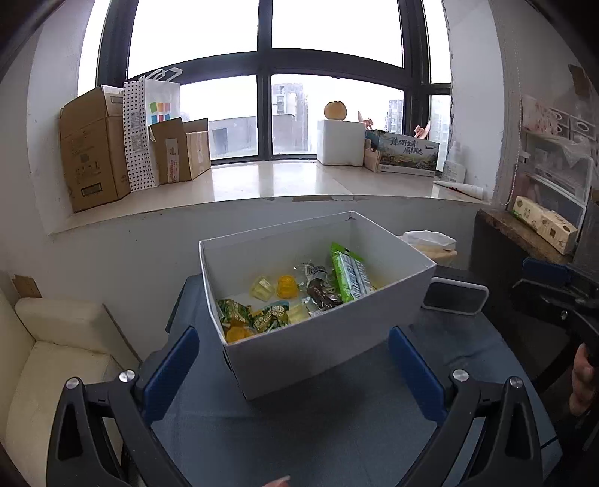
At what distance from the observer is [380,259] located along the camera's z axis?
0.392 meters

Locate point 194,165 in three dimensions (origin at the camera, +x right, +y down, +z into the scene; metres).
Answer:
(-0.337, -0.313, 0.672)

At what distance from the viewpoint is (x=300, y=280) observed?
0.431 m

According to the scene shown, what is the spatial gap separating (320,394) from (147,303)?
557 mm

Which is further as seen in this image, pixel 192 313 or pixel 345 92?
pixel 345 92

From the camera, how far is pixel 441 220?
0.567 meters

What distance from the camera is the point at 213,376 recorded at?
265 mm

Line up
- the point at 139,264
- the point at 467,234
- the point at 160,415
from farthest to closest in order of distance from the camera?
the point at 467,234
the point at 139,264
the point at 160,415

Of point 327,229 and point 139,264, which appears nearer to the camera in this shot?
point 327,229

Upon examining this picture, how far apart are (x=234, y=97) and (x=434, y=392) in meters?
1.086

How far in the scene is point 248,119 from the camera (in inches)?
33.54

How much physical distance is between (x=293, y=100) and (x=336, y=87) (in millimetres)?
209

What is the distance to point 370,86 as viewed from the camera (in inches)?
32.28

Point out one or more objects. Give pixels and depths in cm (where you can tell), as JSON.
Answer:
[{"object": "white foam box", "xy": [341, 147], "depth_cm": 78.1}, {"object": "long green packet", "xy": [350, 275], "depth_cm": 35.0}, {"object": "white open box", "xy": [330, 348], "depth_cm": 24.9}, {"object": "cream sofa", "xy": [56, 356]}, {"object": "brown wrapped bar", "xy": [322, 294], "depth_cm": 36.1}]

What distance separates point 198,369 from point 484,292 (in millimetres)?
484

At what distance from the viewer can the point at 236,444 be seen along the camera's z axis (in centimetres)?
18.9

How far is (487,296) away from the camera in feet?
1.012

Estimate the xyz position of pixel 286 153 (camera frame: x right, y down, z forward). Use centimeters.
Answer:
(-4.2, -47.9, 96.4)
